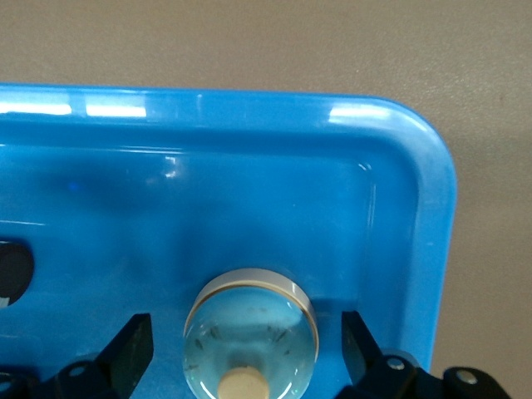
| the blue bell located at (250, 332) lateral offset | right by 0.4 centimeters |
